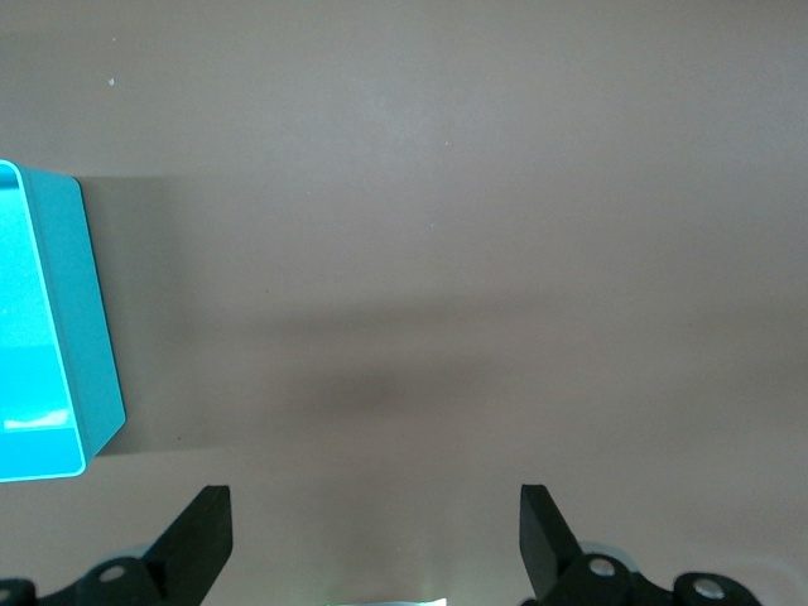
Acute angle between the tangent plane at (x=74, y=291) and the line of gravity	6 degrees
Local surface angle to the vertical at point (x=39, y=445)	8 degrees
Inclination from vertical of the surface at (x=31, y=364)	89 degrees
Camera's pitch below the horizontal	77 degrees
